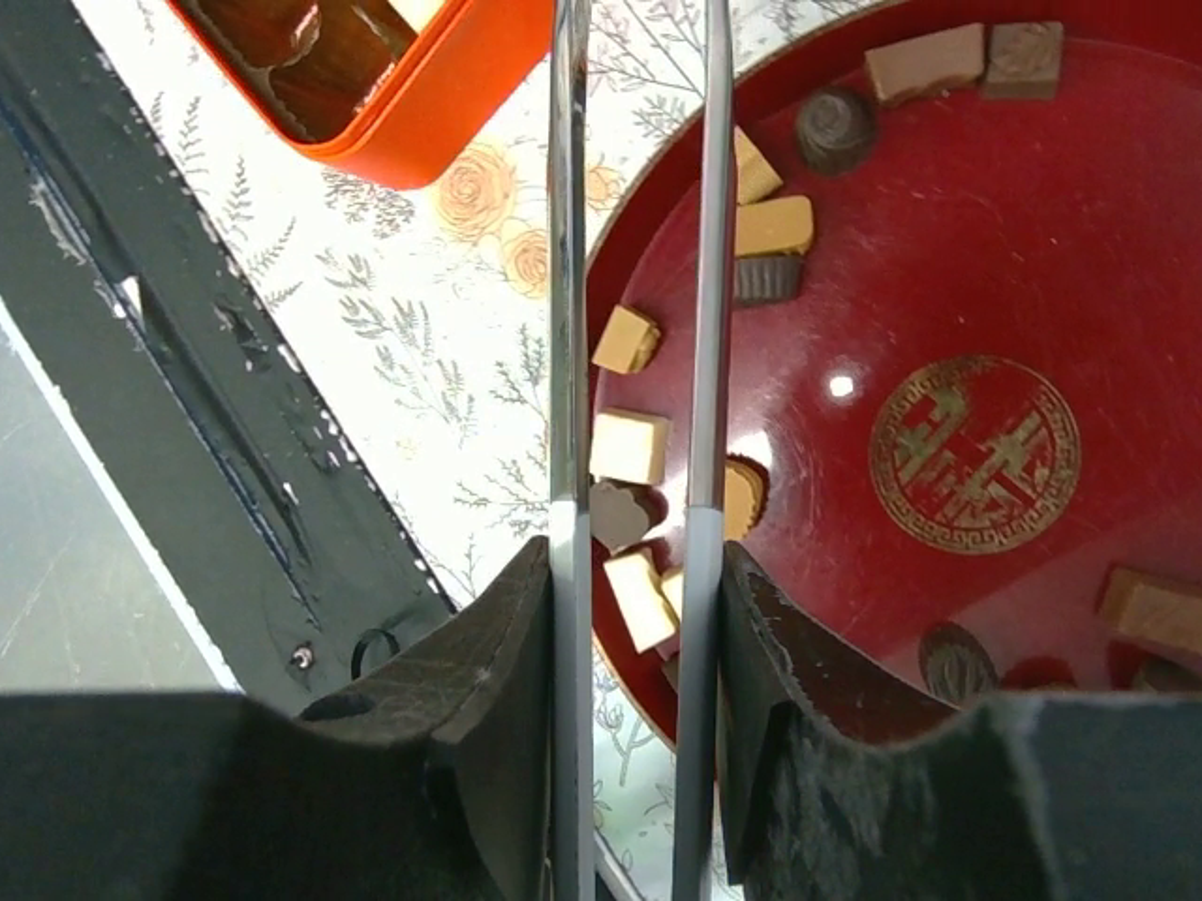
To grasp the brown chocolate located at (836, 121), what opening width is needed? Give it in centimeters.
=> In reality, the brown chocolate located at (836, 121) is 2.7 centimetres wide.
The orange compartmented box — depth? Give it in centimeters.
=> The orange compartmented box appears at a camera distance of 27.2 centimetres.
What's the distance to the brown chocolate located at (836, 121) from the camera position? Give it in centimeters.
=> Along the camera's viewing axis, the brown chocolate located at (836, 121) is 26.8 centimetres out.
